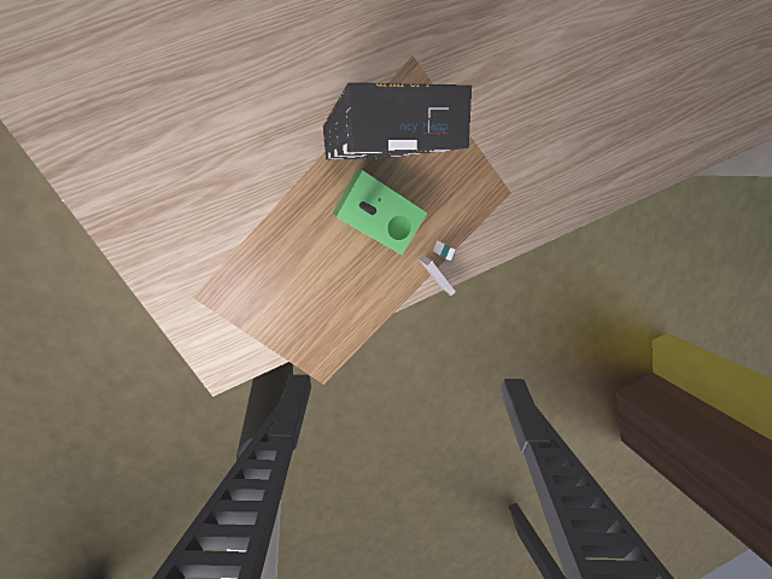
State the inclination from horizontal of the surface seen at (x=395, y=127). 0°
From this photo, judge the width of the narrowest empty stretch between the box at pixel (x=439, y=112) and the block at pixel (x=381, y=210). 15 millimetres
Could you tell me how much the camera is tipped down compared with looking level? 66°
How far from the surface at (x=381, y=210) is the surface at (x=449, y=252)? 121 millimetres
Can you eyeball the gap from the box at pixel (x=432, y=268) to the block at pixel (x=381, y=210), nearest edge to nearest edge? 47 millimetres
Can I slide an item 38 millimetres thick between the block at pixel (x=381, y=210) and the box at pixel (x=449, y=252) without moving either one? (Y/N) Y
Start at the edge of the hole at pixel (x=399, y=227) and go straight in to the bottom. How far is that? 23 millimetres
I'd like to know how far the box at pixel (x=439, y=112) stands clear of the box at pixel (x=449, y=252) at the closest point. 149 millimetres
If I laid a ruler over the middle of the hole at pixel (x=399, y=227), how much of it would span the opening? 35 millimetres
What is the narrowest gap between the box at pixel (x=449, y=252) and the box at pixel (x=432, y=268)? 17 millimetres
